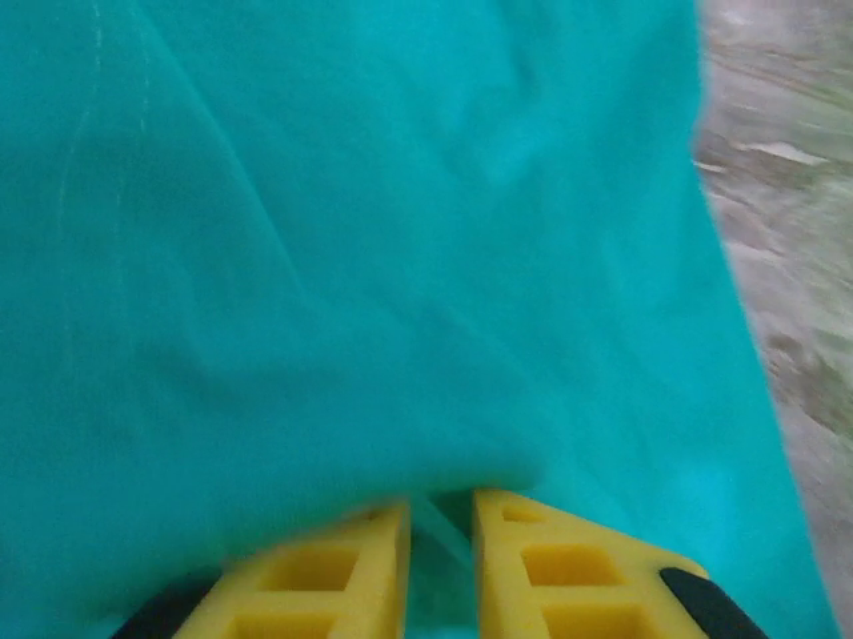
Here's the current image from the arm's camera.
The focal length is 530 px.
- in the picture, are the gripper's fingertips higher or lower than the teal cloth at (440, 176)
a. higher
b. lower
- b
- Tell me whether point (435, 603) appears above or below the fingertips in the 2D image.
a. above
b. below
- b
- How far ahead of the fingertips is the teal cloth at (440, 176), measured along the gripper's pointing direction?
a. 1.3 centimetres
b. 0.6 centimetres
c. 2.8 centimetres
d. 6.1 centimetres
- d
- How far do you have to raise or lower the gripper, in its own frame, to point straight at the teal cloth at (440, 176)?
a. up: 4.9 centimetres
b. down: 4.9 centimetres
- a
